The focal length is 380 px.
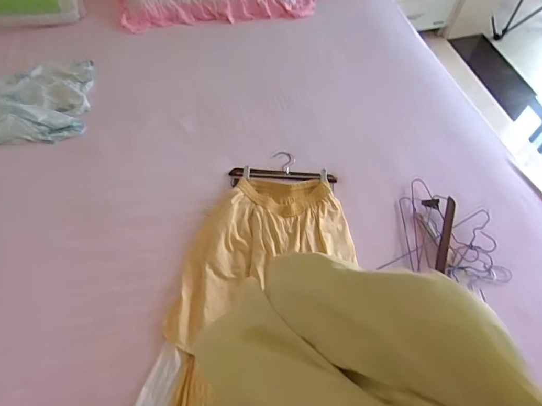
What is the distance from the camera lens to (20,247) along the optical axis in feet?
3.052

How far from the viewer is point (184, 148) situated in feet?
3.732

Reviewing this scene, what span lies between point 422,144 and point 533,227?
38.7 centimetres

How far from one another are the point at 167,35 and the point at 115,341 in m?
1.176

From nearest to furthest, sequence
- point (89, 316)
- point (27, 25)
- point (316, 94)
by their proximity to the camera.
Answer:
1. point (89, 316)
2. point (316, 94)
3. point (27, 25)

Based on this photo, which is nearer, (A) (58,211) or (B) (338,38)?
(A) (58,211)

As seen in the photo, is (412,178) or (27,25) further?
(27,25)

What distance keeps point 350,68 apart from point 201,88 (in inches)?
25.07

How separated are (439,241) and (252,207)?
1.654ft

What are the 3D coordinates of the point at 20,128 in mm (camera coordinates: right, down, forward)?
(-777, -232, 1183)

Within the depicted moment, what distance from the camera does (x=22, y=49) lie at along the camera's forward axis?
1.404 metres

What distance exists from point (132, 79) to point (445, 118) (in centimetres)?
118.8

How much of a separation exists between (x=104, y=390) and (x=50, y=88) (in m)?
0.971

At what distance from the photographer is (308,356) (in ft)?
1.171

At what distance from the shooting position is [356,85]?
1257mm

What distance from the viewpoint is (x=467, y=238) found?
39.78 inches

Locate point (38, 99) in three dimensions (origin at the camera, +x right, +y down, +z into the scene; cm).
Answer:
(-76.4, -34.2, 125.2)

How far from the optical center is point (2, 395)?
0.806 m

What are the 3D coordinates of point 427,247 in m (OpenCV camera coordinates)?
(0.413, 0.117, 1.000)

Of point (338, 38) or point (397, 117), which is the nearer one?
point (397, 117)

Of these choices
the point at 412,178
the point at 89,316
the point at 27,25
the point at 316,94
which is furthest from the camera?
the point at 27,25

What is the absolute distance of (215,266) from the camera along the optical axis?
95.1 cm

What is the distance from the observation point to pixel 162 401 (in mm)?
804
